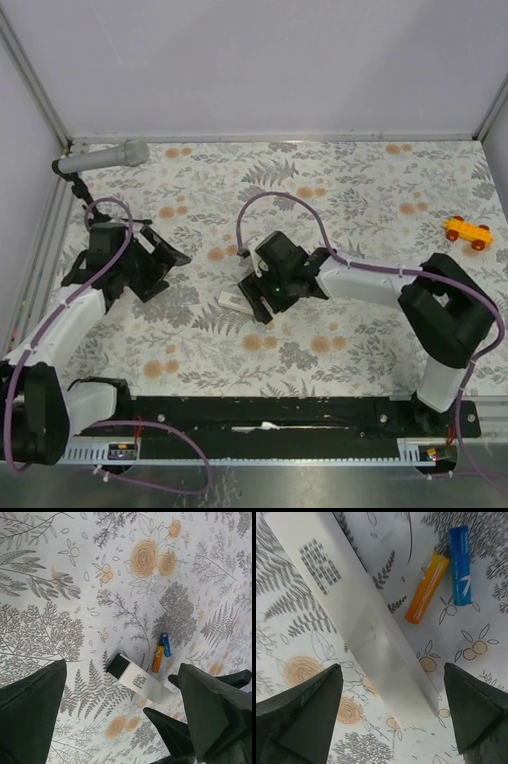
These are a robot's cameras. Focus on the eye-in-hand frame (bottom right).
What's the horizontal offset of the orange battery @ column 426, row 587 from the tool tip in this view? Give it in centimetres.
right 2.0 cm
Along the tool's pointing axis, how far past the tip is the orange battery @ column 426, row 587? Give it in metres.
about 0.027 m
